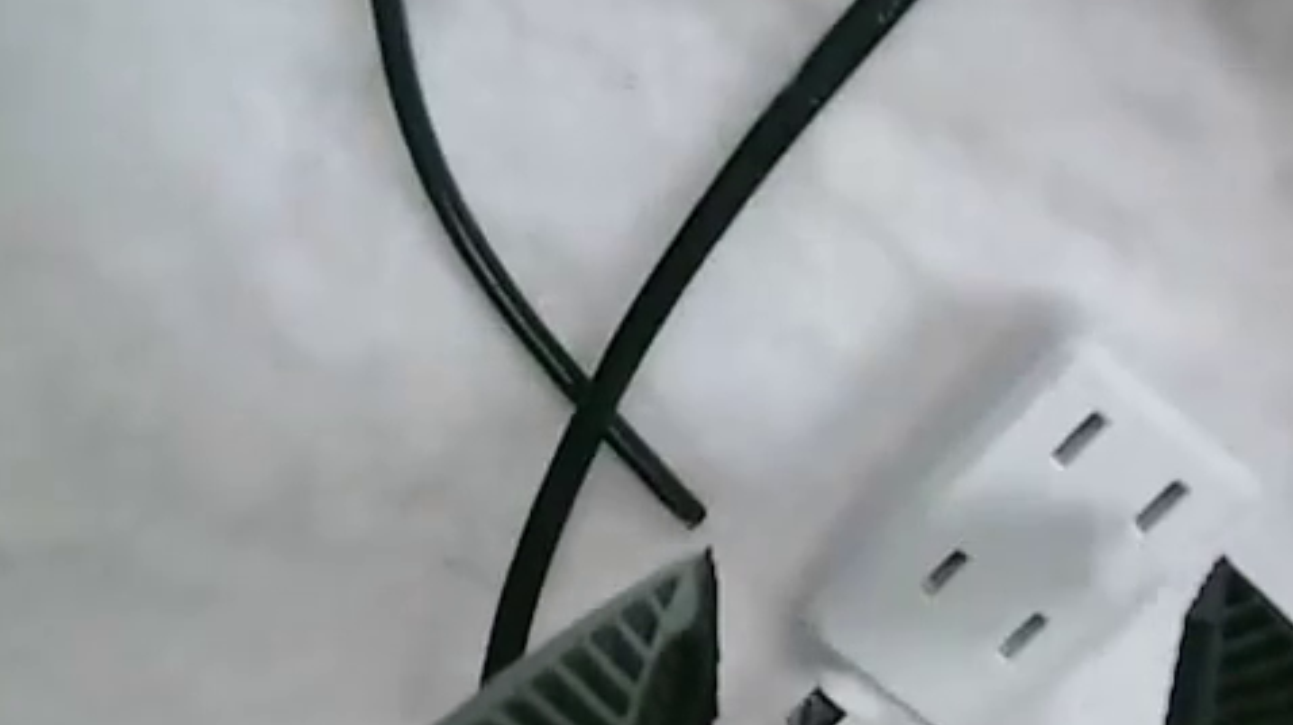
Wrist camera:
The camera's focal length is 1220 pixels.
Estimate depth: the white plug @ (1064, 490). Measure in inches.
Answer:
5.9 in
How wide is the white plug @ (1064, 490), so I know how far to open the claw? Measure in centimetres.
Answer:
3.4 cm
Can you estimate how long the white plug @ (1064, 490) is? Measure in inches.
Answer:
2.1 in
